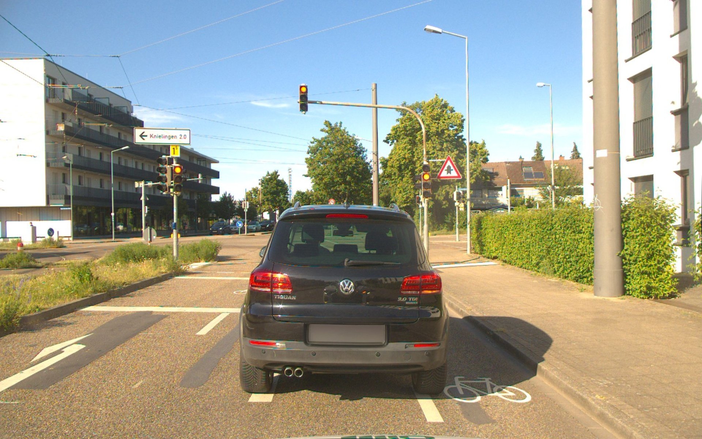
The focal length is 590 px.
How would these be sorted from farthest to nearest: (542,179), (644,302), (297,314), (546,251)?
(542,179), (546,251), (644,302), (297,314)

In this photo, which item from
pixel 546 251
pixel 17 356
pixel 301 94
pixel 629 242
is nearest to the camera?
pixel 17 356

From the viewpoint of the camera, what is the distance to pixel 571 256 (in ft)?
43.8

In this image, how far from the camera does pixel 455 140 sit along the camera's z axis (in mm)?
51041

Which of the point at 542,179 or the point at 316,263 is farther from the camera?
the point at 542,179

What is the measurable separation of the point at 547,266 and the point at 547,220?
3.56ft

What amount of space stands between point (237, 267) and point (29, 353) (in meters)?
12.3

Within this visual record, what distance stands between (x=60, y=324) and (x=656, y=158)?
49.4 feet

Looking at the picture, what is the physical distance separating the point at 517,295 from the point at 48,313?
26.7 ft

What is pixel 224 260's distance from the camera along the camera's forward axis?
22.0 meters

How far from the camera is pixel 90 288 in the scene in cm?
1106

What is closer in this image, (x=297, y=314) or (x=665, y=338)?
(x=297, y=314)

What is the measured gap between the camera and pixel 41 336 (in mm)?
7601

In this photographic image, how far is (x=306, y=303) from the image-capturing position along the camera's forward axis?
15.6 ft

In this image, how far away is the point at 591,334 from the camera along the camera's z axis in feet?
24.2

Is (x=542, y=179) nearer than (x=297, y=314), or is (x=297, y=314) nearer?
(x=297, y=314)

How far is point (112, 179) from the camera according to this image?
229 feet

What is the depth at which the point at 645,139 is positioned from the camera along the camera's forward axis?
17150 millimetres

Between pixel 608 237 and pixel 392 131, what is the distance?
40686 millimetres

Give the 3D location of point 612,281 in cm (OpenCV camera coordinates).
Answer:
(465, 113, 1072)

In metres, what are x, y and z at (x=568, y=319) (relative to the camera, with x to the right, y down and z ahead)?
(3.07, 1.43, 8.55)

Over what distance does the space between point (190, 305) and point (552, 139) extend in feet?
83.5

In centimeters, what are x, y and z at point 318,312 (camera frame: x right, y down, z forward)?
(-29, 71, 453)
